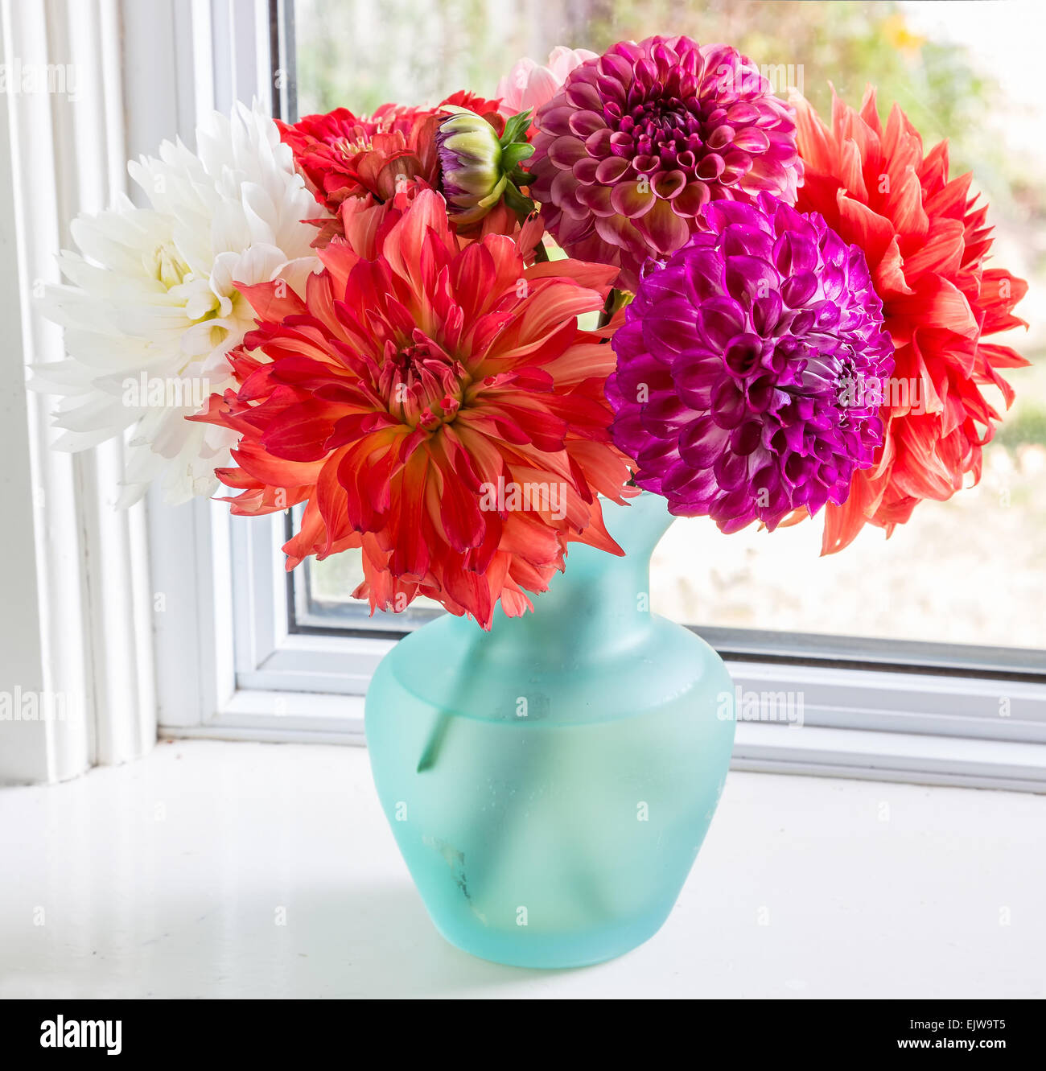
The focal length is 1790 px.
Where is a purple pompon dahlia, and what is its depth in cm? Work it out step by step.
Pixel: (754, 368)
Edges: (715, 521), (789, 207)
Apparent size = sqrt((789 - 715)^2 + (521 - 207)^2) = 323 px
Real size ≈ 10.3 cm
Depth = focal length * real size / apparent size = 1790 * 10.3 / 323 = 57.1 cm
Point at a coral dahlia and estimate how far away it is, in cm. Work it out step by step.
Pixel: (916, 303)
Edges: (874, 91), (941, 499)
Apparent size = sqrt((941 - 874)^2 + (499 - 91)^2) = 413 px
Real size ≈ 14.5 cm
Depth = focal length * real size / apparent size = 1790 * 14.5 / 413 = 62.8 cm
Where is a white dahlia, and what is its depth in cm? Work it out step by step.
Pixel: (175, 297)
Edges: (118, 502), (256, 110)
Apparent size = sqrt((256 - 118)^2 + (502 - 110)^2) = 416 px
Real size ≈ 14.5 cm
Depth = focal length * real size / apparent size = 1790 * 14.5 / 416 = 62.4 cm
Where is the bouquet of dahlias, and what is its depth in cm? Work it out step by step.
Pixel: (482, 336)
Edges: (39, 374), (1022, 291)
Apparent size = sqrt((1022 - 39)^2 + (374 - 291)^2) = 986 px
Real size ≈ 32.9 cm
Depth = focal length * real size / apparent size = 1790 * 32.9 / 986 = 59.7 cm
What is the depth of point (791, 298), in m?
0.564
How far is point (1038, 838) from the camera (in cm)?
87.6
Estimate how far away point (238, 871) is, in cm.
84.9
